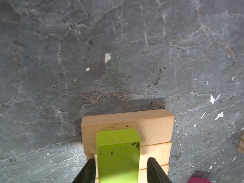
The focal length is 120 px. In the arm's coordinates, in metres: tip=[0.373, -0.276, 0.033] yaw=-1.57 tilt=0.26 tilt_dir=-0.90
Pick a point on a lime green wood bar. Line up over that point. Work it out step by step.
Lime green wood bar: at (118, 174)
Spot straight below the gripper: (120, 167)
Error right in the picture ≈ -0.004 m
Error up in the picture ≈ 0.002 m
Picture right, in the arm's axes = (cos(yaw), sin(yaw)) = (cos(-1.57), sin(-1.57)) = (0.001, -1.000)
Picture up, in the arm's axes = (-sin(yaw), cos(yaw)) = (1.000, 0.001)
Move = error right × picture right + error up × picture up = -0.004 × (0.001, -1.000) + 0.002 × (1.000, 0.001) = (0.002, 0.004) m
New position = tip + move = (0.373, -0.276) + (0.002, 0.004) = (0.375, -0.272) m
Distance to move = √(0.002² + 0.004²) = 0.004 m
Lined up to begin with (within 0.02 m)? 0.004 < 0.02, so yes
